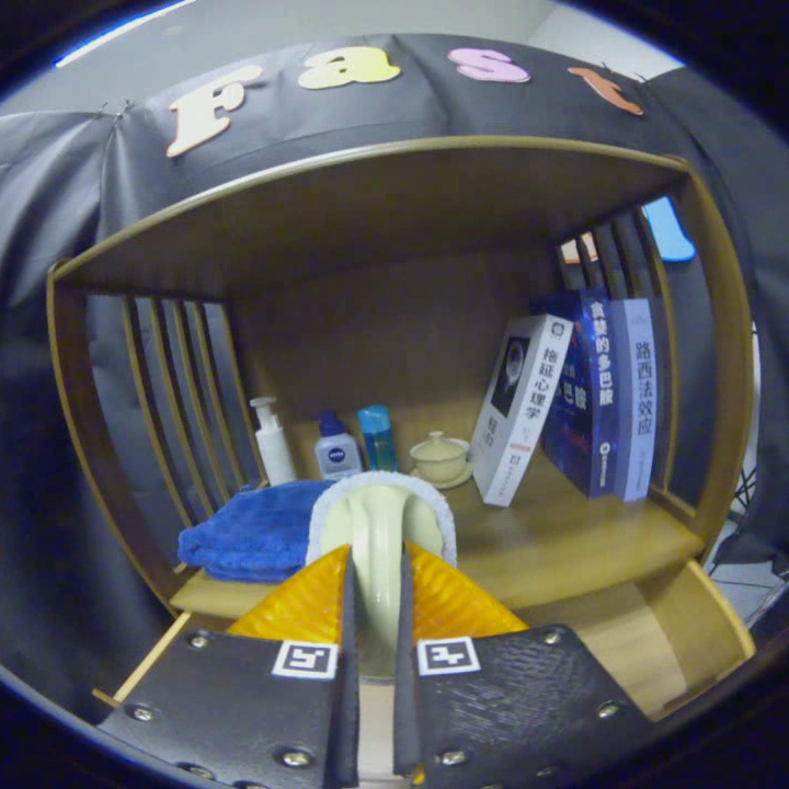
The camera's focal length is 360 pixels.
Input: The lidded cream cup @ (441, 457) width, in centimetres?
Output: 7.5 cm
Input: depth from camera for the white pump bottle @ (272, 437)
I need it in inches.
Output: 19.6 in
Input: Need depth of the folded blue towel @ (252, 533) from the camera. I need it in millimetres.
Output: 314 mm
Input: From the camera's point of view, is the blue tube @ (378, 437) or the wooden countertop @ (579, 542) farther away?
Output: The blue tube
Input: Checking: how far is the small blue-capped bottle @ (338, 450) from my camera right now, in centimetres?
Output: 49.5 cm
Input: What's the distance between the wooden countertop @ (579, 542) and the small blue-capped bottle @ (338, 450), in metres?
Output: 0.337 m
